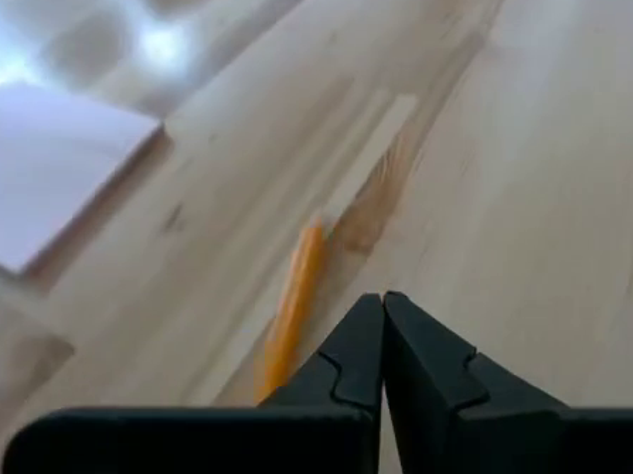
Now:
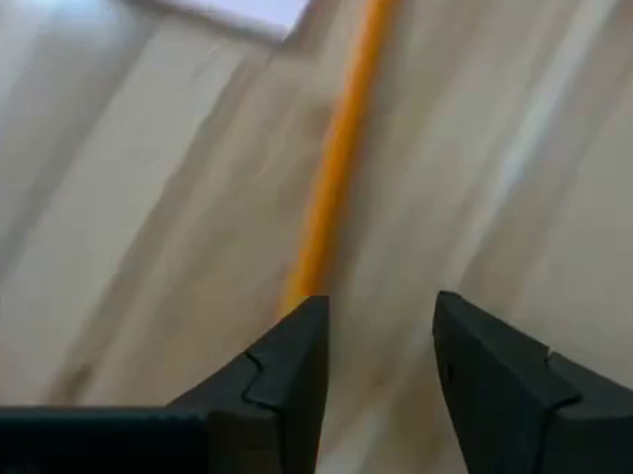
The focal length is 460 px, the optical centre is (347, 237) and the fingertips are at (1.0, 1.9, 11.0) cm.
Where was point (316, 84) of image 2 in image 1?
[36, 316]
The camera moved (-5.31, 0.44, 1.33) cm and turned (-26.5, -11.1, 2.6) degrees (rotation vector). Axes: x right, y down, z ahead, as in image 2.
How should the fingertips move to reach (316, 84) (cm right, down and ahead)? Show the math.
Match in image 1: (36, 316)
Lens distortion: small
With the camera's turn undone = (36, 316) rotated by (26.5, 11.1, -2.6) degrees = (147, 112)
Shift in x = 147 − 316 = -169 px
Pixels from centre = 147 − 347 = -200 px
Depth = (focal length × move right − pixels from centre × move ahead) / shift = (460 × (-5.31) − (-200) × 1.33) / (-169) = (-2442.6 − (-266)) / (-169) = -2176.6 / (-169) = 12.9 cm
Right of the camera = (x − centre x) × depth / focal length = (316 − 347) × 12.9 / 460 = -0.9 cm
Down from the camera = (y − centre y) × depth / focal length = (84 − 237) × 12.9 / 460 = -4.3 cm
Offset = (right, down, depth) − fingertips = (-0.9, -4.3, 12.9) − (1.0, 1.9, 11.0) = (-1.9, -6.2, 1.9) cm
Is that point where the fingertips would close? no
